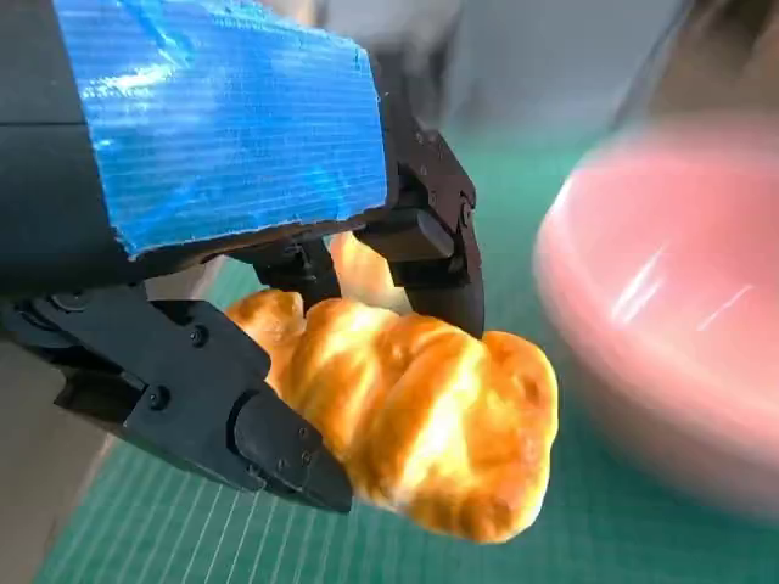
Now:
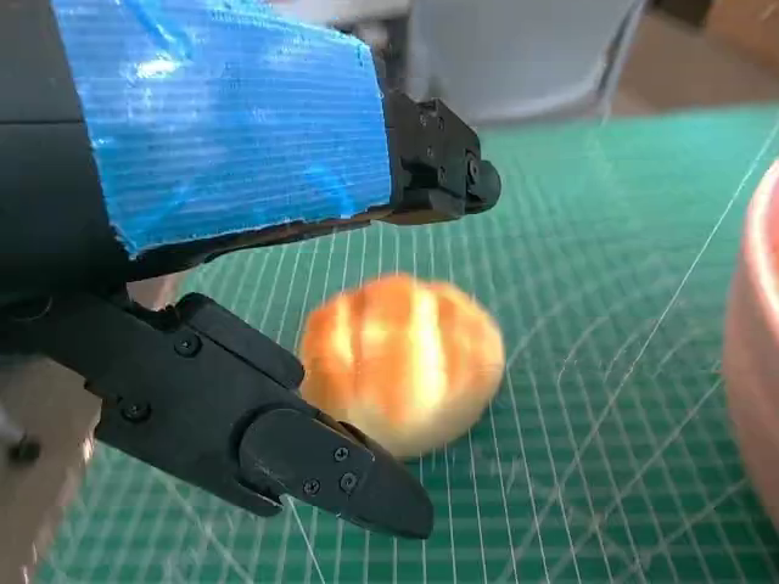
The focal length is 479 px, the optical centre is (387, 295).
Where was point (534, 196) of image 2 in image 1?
[486, 215]
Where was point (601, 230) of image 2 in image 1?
[523, 241]
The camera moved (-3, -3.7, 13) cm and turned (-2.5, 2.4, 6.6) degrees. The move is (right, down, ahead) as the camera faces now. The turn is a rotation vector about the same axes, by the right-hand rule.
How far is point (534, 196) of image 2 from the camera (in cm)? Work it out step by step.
Match in image 1: (486, 215)
Lens distortion: small
Without the rotation = (486, 215) rotated by (2.5, -2.4, -6.6) degrees = (455, 184)
Disparity in x = 455 − 534 = -79 px
Pixels from centre = 455 − 387 = 68 px
Depth = (focal length × move right − pixels from centre × move ahead) ÷ disparity = (479 × (-3) − 68 × 13) ÷ (-79) = (-1437 − 884) ÷ (-79) = -2321 ÷ (-79) = 29.4 cm
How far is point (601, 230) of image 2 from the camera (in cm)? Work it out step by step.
Match in image 1: (523, 241)
Lens distortion: small
Without the rotation = (523, 241) rotated by (2.5, -2.4, -6.6) degrees = (494, 206)
Disparity in x = 494 − 601 = -107 px
Pixels from centre = 494 − 387 = 107 px
Depth = (focal length × move right − pixels from centre × move ahead) ÷ disparity = (479 × (-3) − 107 × 13) ÷ (-107) = (-1437 − 1391) ÷ (-107) = -2828 ÷ (-107) = 26.4 cm
